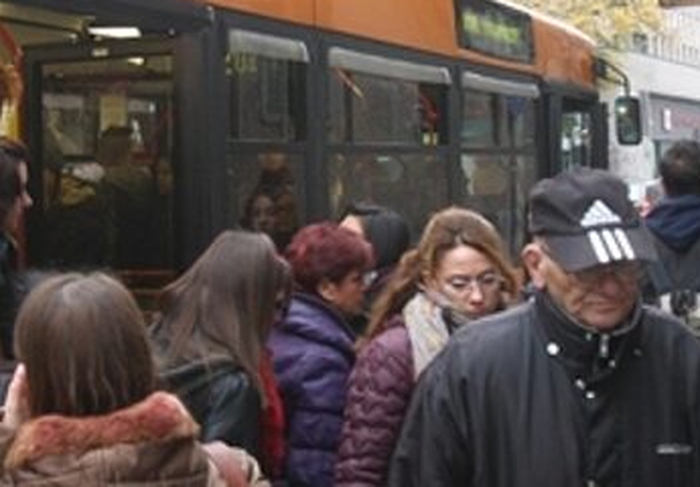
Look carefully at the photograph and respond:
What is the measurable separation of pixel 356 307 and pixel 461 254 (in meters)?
0.44

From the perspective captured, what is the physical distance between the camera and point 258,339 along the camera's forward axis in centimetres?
345

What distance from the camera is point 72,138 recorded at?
4.90 metres

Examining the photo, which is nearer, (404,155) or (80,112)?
(80,112)

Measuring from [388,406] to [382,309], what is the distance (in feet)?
1.99

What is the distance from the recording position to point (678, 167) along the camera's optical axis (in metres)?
5.70

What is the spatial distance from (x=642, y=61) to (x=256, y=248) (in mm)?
48184

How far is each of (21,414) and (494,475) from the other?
3.11 feet

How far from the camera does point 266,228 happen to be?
5304 millimetres

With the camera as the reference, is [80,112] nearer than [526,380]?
No

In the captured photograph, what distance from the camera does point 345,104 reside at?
5953mm

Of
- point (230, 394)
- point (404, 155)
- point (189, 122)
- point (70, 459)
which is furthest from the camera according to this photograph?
point (404, 155)

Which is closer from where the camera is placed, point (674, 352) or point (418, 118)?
point (674, 352)

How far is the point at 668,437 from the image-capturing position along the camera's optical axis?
263 cm

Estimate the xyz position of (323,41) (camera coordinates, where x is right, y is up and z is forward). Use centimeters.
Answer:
(-12, 89, 570)

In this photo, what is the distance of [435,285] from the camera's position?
12.4ft

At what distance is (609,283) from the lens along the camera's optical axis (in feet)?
8.43

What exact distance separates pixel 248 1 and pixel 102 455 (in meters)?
3.13

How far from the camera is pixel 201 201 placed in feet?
15.4

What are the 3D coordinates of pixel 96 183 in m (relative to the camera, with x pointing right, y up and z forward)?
(-0.96, 0.23, 4.82)

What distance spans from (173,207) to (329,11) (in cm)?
152

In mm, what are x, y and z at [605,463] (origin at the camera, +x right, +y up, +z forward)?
(497, -431, 2591)

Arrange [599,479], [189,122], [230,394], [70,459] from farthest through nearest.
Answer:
[189,122], [230,394], [599,479], [70,459]
